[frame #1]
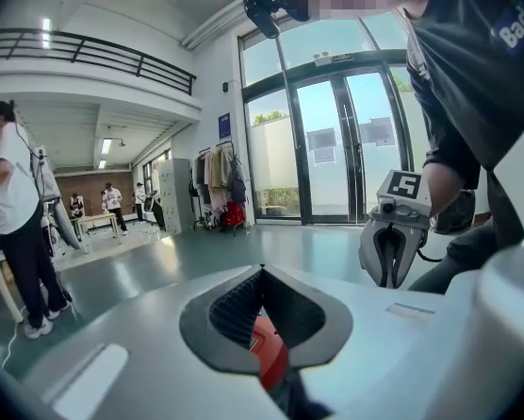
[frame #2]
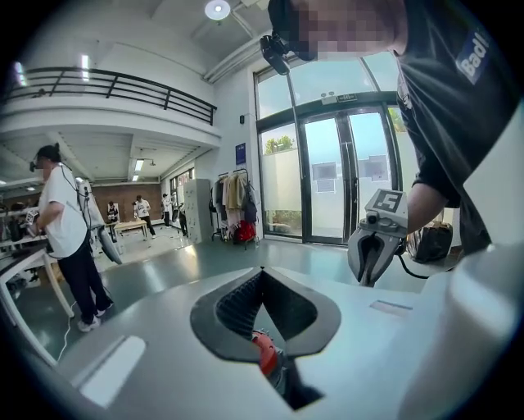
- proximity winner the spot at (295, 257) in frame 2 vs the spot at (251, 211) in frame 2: the spot at (295, 257) in frame 2
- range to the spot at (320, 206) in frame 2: 7.3 ft
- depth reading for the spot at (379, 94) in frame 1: 4.6 ft
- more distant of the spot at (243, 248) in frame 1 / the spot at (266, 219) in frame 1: the spot at (266, 219) in frame 1
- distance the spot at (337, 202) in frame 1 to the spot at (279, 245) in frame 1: 3.9 ft
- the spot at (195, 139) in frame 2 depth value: 8.1 ft
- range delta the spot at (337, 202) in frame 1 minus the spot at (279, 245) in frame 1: 1.0 ft
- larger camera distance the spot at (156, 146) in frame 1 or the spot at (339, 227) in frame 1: the spot at (156, 146) in frame 1
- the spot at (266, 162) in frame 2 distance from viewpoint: 9.0 ft
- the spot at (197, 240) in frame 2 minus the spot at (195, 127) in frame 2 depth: 3.0 ft
